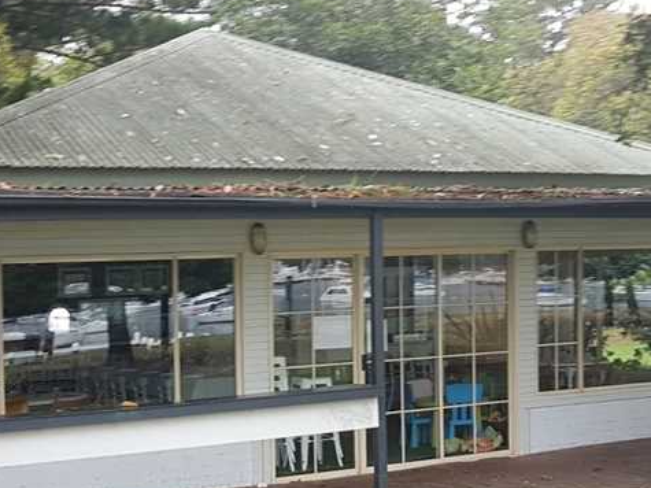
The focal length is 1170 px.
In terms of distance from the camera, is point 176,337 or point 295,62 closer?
point 176,337

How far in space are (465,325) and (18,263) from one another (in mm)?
4855

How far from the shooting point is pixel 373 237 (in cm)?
959

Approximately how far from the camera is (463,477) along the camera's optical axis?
1155cm

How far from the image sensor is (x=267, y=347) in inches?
443

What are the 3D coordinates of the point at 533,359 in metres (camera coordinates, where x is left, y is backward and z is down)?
(-2.30, -12.87, 1.28)

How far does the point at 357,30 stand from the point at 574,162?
879 inches

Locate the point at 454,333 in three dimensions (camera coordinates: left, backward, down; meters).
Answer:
(-1.37, -12.43, 0.96)

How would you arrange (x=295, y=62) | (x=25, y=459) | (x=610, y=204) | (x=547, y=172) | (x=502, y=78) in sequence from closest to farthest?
(x=25, y=459) < (x=610, y=204) < (x=547, y=172) < (x=295, y=62) < (x=502, y=78)

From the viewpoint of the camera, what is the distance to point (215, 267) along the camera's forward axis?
11.1 metres

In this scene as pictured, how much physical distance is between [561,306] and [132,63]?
18.6ft

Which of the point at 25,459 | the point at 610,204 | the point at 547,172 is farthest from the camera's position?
the point at 547,172

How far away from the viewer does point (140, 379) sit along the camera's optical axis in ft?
35.2

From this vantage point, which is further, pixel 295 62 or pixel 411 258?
pixel 295 62

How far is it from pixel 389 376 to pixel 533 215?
255 cm

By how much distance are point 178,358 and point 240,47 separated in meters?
5.50

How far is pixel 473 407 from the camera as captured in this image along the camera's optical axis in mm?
12596

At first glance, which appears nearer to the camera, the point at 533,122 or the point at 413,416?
the point at 413,416

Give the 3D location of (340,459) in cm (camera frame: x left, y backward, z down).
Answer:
(-16, -1188, 222)

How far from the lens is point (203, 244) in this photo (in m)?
10.9

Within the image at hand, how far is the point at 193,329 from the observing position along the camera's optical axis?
35.8ft

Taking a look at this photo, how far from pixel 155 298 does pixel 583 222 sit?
509 cm

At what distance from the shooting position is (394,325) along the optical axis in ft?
39.6
